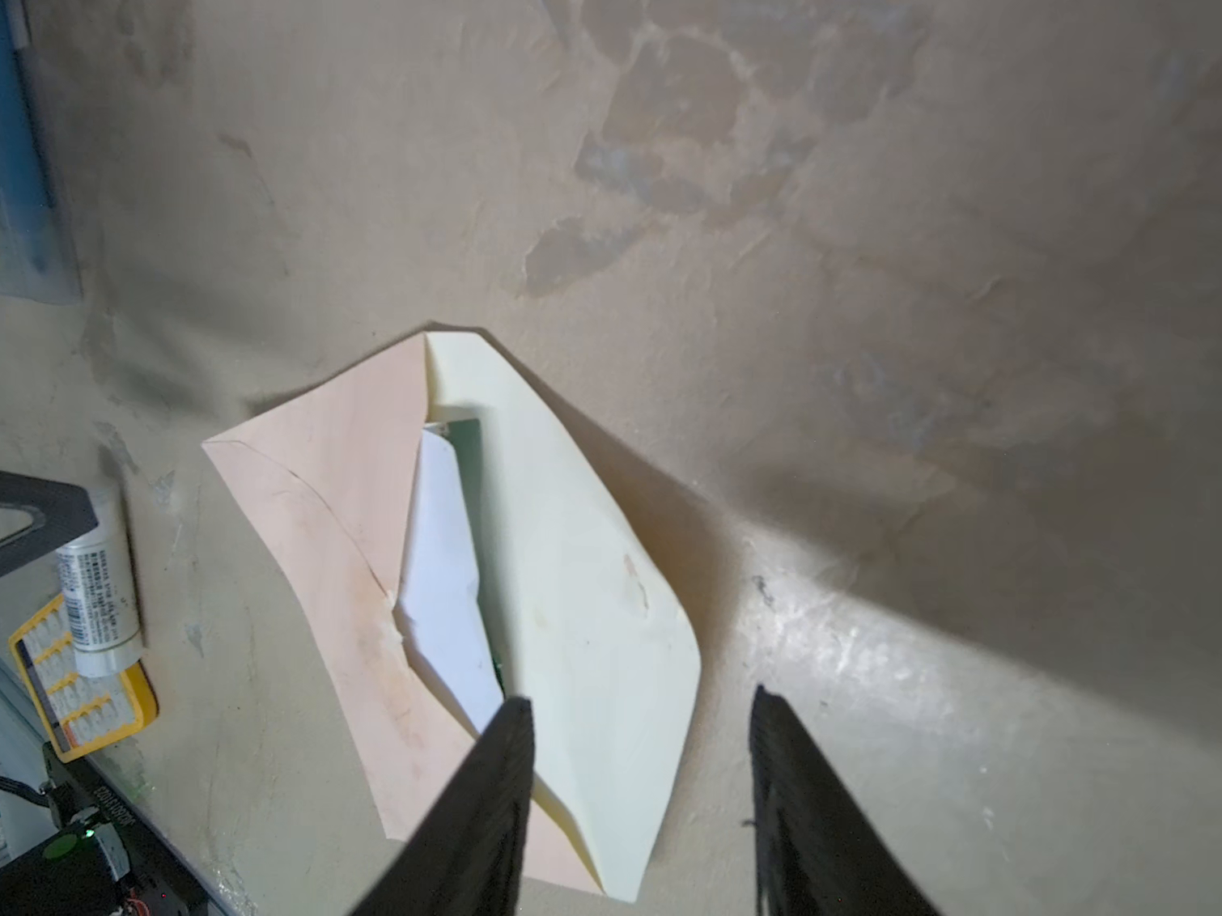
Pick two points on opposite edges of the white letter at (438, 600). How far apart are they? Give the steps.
Actual span ≈ 7.6 cm
Edge pixels: (415, 480), (462, 724)
Apparent span = √((462 − 415)² + (724 − 480)²) = 248 px
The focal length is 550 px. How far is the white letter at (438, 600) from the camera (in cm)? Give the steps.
Distance = focal length × actual span ÷ apparent span = 550 × 7.6 ÷ 248 = 16.9 cm
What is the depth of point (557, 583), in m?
0.15
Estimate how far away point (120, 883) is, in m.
0.35
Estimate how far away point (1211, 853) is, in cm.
9.4
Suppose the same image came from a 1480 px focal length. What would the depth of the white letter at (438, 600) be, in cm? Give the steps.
Distance = focal length × actual span ÷ apparent span = 1480 × 7.6 ÷ 248 = 45.4 cm
